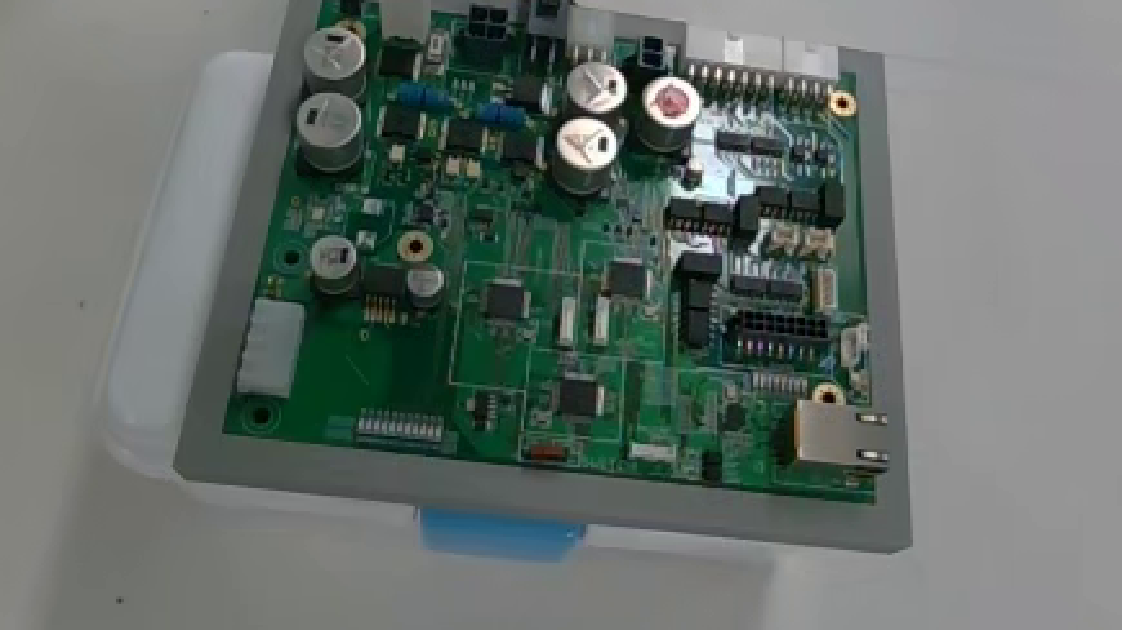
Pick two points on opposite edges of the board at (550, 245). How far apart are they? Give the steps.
Physical size ≈ 17.0 cm
Endpoints: (272, 217), (864, 277)
Apparent size = √((864 − 272)² + (277 − 217)²) = 595 px
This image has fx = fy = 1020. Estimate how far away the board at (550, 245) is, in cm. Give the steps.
Distance from the camera = focal length × physical size / apparent size = 1020 × 17.0 / 595 = 29.1 cm
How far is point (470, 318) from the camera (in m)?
0.276
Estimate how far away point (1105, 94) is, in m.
0.538
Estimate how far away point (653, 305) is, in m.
0.285
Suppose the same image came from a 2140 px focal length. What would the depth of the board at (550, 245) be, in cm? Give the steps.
Distance from the camera = focal length × physical size / apparent size = 2140 × 17.0 / 595 = 61.1 cm
